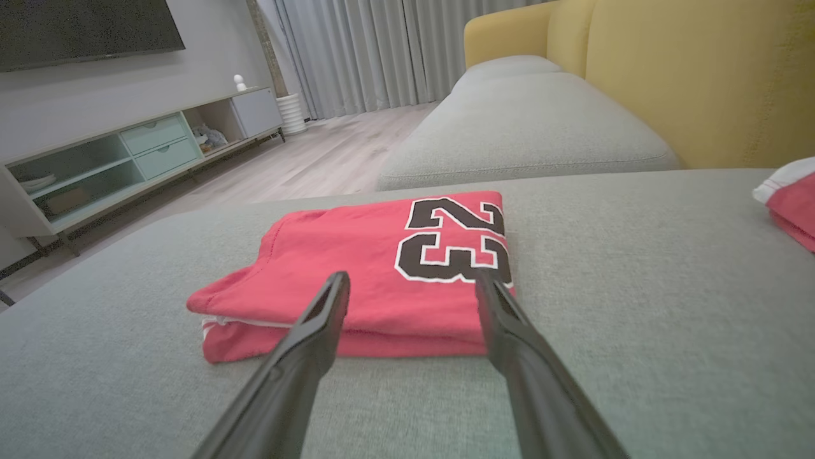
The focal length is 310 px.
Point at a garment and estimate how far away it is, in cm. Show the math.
Position in the image: (411, 246)
Endpoints: (187, 305), (508, 269)
Size in pixels = √((508 - 187)² + (305 - 269)²) = 323 px
Physical size ≈ 21.6 cm
Depth = focal length · physical size / size in pixels = 310 · 21.6 / 323 = 20.7 cm
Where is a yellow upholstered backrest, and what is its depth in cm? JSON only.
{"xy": [703, 62], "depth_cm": 49.5}
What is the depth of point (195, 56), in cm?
243.9
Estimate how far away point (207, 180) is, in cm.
230.5
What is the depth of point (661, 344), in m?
0.17
